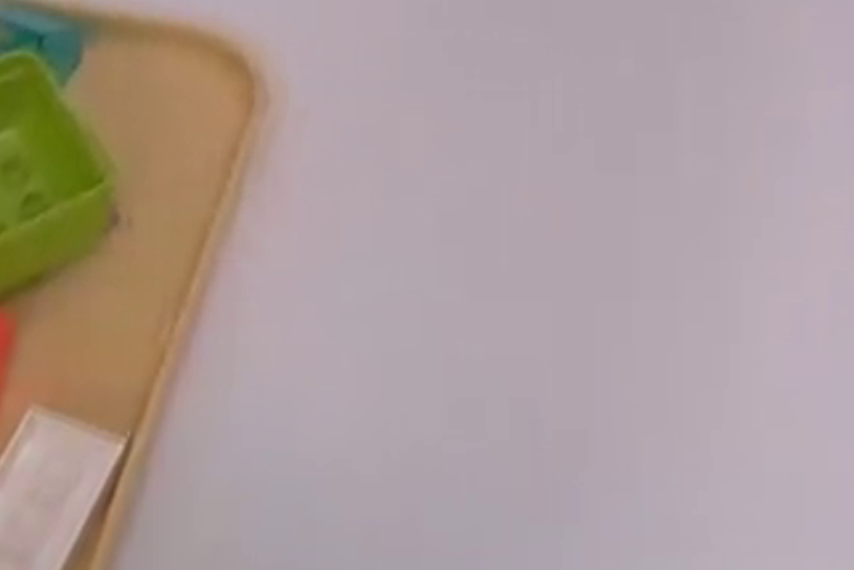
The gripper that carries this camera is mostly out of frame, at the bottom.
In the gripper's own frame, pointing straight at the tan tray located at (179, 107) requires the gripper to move down.
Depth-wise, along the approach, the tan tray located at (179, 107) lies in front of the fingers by 11 inches.
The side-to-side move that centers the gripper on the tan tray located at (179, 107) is 4 inches left.
